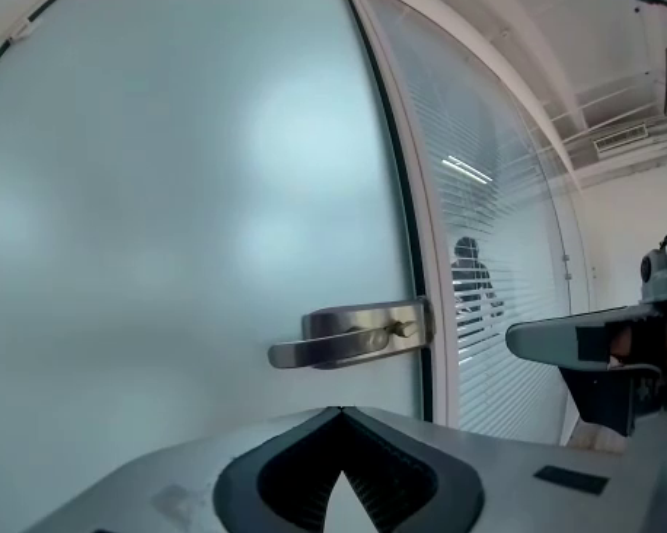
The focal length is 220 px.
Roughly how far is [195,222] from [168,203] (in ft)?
0.13

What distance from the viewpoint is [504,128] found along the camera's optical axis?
74.2 cm

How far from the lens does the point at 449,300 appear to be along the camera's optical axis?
1.058ft

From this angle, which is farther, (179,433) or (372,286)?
(372,286)

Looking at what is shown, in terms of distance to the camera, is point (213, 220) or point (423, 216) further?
point (423, 216)

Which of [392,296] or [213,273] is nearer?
[213,273]

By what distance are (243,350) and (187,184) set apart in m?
0.20

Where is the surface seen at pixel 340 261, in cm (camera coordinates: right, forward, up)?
(0.9, 28.9, 0.7)

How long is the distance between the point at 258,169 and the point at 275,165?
0.96 inches

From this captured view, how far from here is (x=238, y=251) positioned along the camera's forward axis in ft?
0.76

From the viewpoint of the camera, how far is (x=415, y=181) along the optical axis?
1.136ft

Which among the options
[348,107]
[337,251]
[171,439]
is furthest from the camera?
[348,107]

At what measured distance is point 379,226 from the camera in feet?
1.08

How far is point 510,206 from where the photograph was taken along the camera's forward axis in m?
0.57

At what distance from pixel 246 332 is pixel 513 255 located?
26.76 inches

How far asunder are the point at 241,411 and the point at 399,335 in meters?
0.21

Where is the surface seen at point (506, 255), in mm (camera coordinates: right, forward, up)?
(454, 495, 43)

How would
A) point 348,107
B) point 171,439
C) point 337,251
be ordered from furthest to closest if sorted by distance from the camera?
point 348,107 → point 337,251 → point 171,439

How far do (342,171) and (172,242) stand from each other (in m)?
0.24

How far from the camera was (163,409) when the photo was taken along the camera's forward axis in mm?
159

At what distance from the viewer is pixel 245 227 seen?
24.2 centimetres

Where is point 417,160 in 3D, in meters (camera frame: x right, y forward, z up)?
(0.143, 0.357, 0.187)

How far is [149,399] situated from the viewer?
0.15 meters
